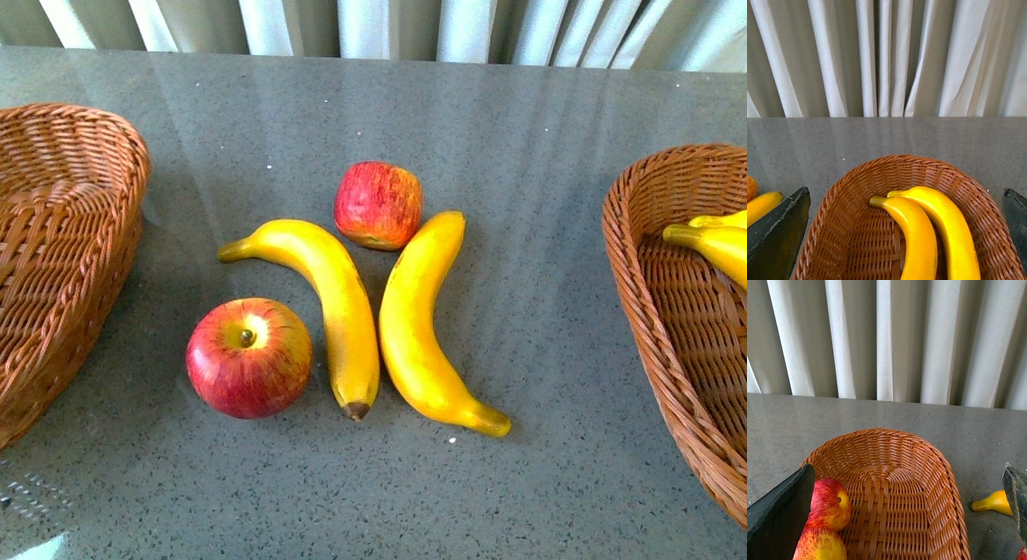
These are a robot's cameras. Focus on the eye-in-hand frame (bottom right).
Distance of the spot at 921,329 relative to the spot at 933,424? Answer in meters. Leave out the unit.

0.244

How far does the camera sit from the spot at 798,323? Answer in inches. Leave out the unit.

23.1

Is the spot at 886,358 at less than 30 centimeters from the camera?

no

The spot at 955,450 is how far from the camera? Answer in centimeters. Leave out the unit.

50.2

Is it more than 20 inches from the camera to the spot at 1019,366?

yes

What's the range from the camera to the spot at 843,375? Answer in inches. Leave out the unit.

25.9

